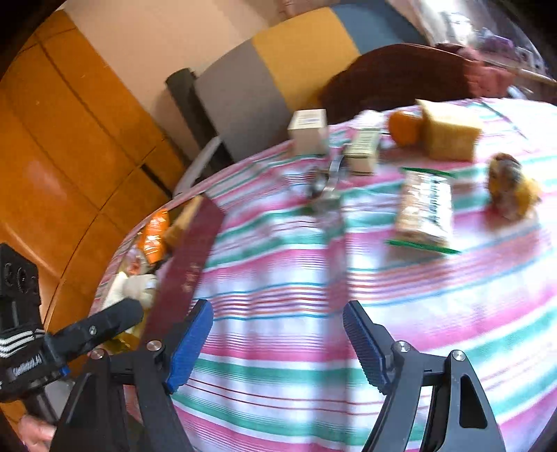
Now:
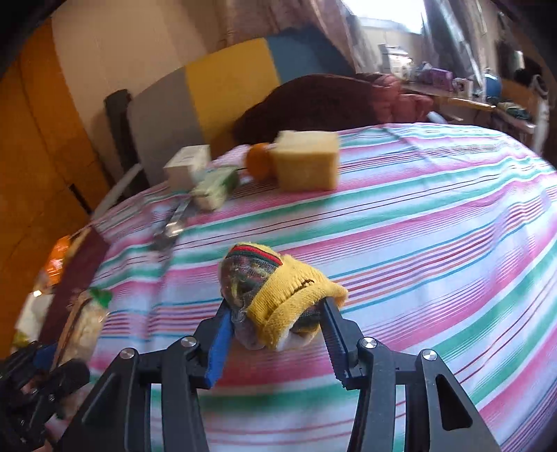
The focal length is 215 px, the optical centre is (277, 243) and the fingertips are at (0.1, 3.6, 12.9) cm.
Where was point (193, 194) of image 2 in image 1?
[347, 155]
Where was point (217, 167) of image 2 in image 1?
[354, 130]
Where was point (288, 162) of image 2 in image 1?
[445, 131]
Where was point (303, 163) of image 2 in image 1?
[457, 135]
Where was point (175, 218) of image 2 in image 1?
[333, 178]
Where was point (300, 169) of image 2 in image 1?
[455, 139]
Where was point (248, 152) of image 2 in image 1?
[390, 117]
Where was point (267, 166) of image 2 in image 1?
[412, 133]
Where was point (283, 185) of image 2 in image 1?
[433, 154]
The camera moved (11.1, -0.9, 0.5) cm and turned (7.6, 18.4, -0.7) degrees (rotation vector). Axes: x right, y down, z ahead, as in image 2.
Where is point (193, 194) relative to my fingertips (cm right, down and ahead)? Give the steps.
In image 1: (347, 155)
Lens distortion: too large to triangulate
Depth by eye ≈ 24.4 cm
Right of the camera ≈ -10.4 cm
Down from the camera ≈ -6.0 cm
Offset = (right, down, depth) − fingertips = (-10.4, -6.0, 24.4) − (0.1, 3.6, 12.9) = (-10.5, -9.6, 11.5) cm
Between the fingers? no
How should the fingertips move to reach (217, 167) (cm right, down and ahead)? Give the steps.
In image 1: (354, 130)
Lens distortion: too large to triangulate
Depth by eye ≈ 29.6 cm
Right of the camera ≈ -9.0 cm
Down from the camera ≈ -11.4 cm
Offset = (right, down, depth) − fingertips = (-9.0, -11.4, 29.6) − (0.1, 3.6, 12.9) = (-9.1, -15.0, 16.7) cm
Between the fingers? no
